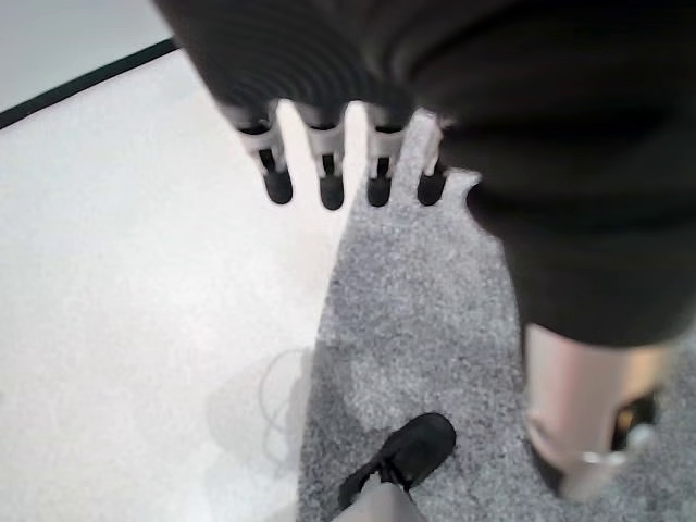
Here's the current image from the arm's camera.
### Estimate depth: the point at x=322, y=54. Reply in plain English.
I'd estimate 6.3 centimetres.

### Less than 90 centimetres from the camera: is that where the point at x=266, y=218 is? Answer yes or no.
Yes

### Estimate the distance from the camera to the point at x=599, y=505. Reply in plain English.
Estimated at 48.4 centimetres.

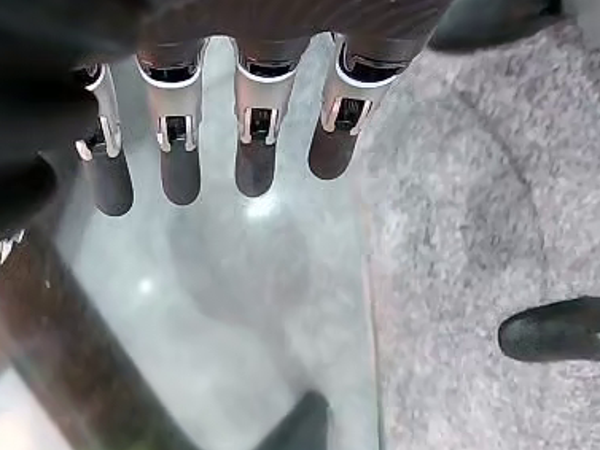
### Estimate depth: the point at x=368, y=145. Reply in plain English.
I'd estimate 62.0 centimetres.

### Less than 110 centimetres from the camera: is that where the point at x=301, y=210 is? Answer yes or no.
Yes

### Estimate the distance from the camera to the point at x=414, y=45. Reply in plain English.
Estimated at 9.5 centimetres.

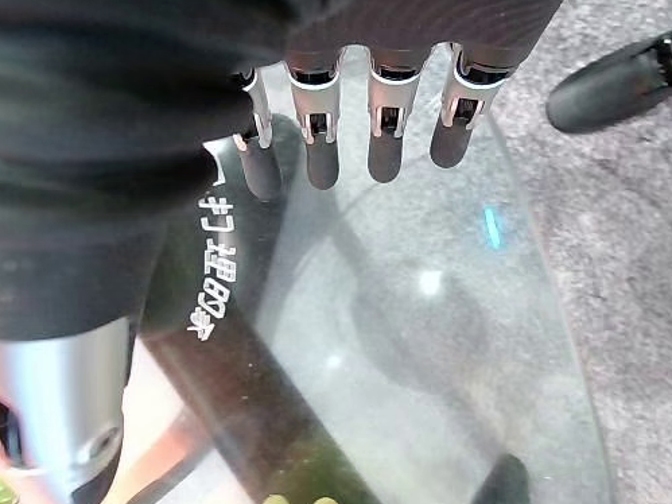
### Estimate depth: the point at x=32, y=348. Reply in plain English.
I'd estimate 5.2 centimetres.

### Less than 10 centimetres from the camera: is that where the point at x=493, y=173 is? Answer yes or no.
No

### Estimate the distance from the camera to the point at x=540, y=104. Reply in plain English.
Estimated at 52.4 centimetres.

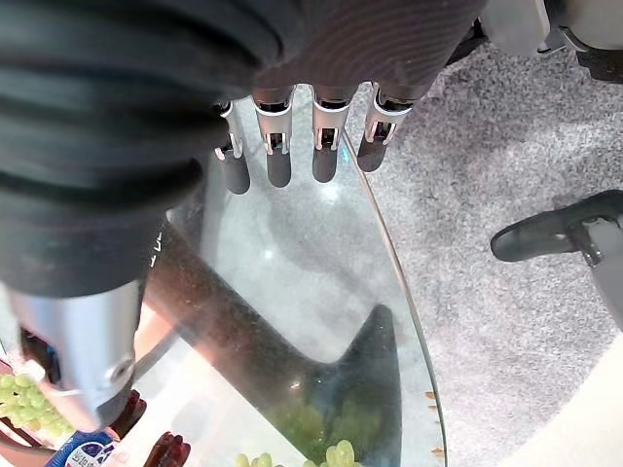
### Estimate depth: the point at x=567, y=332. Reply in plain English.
I'd estimate 60.7 centimetres.

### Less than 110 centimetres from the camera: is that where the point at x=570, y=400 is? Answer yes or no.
Yes

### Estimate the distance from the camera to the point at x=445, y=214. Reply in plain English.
Estimated at 56.9 centimetres.

